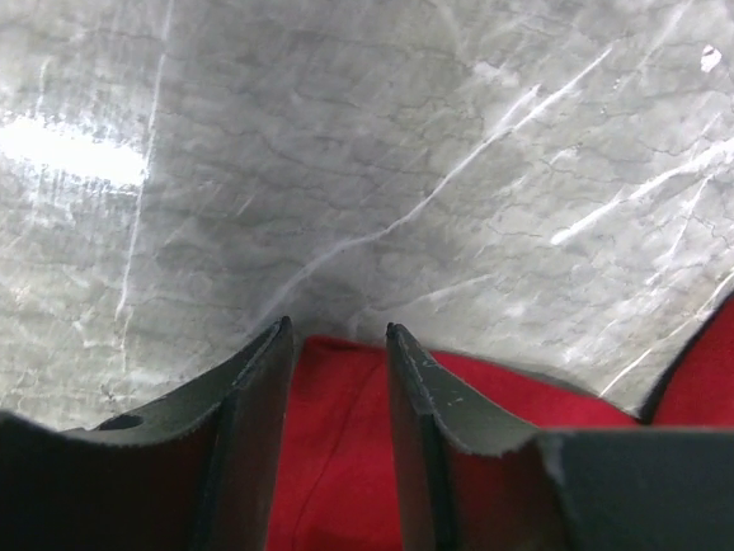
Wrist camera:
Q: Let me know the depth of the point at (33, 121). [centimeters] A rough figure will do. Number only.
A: 11
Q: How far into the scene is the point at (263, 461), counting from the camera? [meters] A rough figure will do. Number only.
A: 0.11
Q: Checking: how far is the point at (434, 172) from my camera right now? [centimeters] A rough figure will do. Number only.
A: 14
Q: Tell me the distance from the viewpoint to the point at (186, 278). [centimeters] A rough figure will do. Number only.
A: 14
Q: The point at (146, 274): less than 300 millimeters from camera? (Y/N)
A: Y
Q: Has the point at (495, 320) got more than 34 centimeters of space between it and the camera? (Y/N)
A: N
